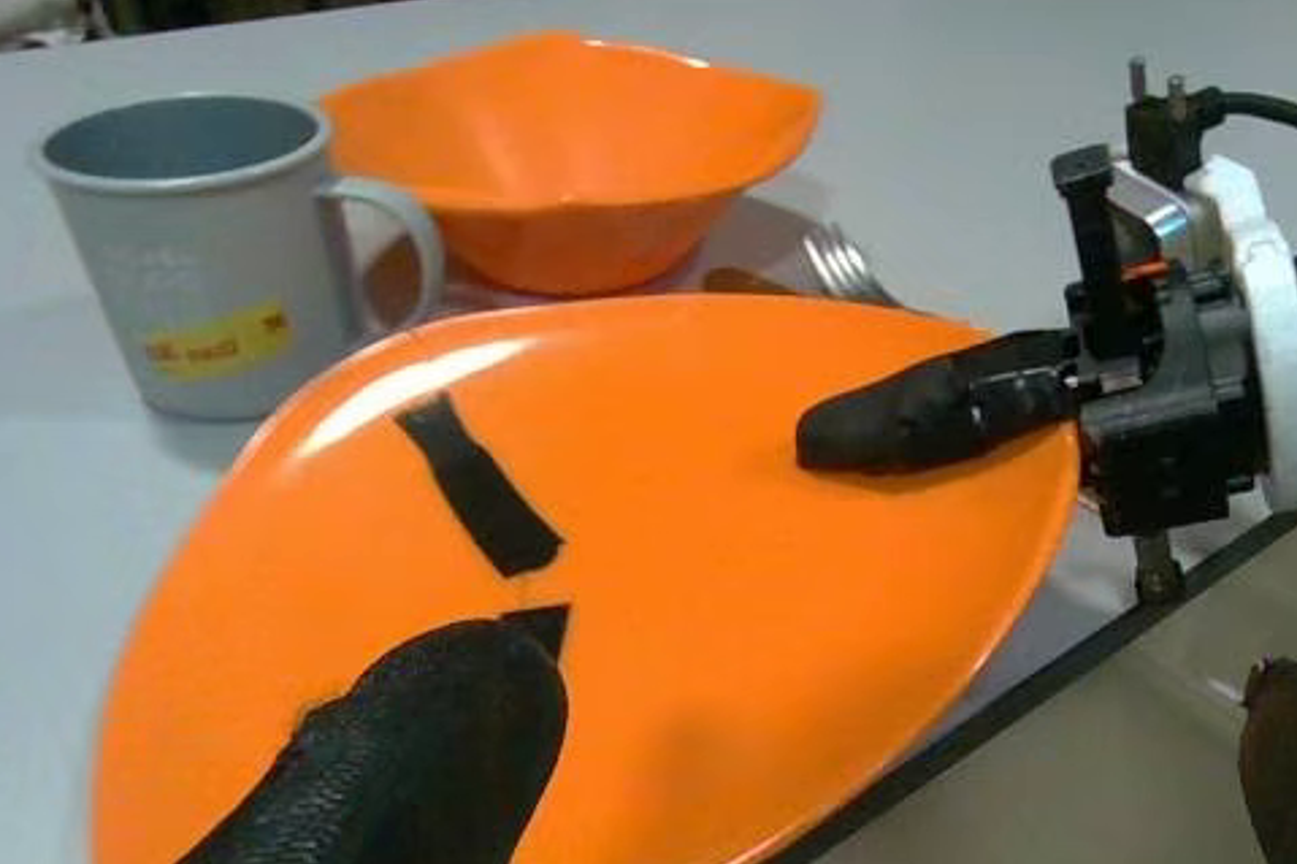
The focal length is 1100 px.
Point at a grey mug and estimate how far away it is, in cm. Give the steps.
Location: (196, 201)
Edge pixels: (100, 298), (364, 179)
Size in pixels = √((364 − 100)² + (298 − 179)²) = 290 px
Actual size ≈ 8.3 cm
Distance = focal length × actual size ÷ size in pixels = 1100 × 8.3 ÷ 290 = 31.5 cm
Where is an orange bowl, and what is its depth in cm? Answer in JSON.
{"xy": [575, 161], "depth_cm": 46.0}
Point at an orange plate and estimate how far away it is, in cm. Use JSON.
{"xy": [775, 621], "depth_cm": 24.3}
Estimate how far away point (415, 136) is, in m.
0.421
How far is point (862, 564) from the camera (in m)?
0.249
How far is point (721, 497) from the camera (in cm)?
27.8
